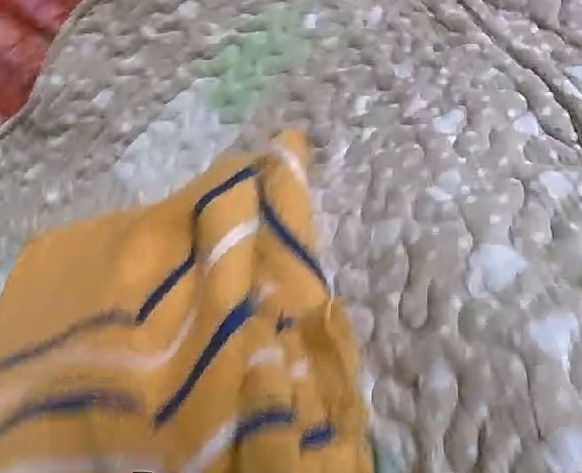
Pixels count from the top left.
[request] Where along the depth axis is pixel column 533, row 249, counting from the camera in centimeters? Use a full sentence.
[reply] The scene depth at pixel column 533, row 249 is 14.6 cm.
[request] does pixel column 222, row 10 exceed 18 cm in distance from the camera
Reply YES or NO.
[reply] YES.
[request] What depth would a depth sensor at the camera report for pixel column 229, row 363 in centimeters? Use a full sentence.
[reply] Relative to the camera, pixel column 229, row 363 sits at a depth of 15.6 cm.
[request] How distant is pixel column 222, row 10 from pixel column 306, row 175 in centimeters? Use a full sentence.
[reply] The vector from pixel column 306, row 175 to pixel column 222, row 10 has a length of 16.9 cm.
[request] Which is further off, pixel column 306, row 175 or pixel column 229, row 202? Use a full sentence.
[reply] In this photo, of pixel column 306, row 175 and pixel column 229, row 202, the more distant one is pixel column 306, row 175.
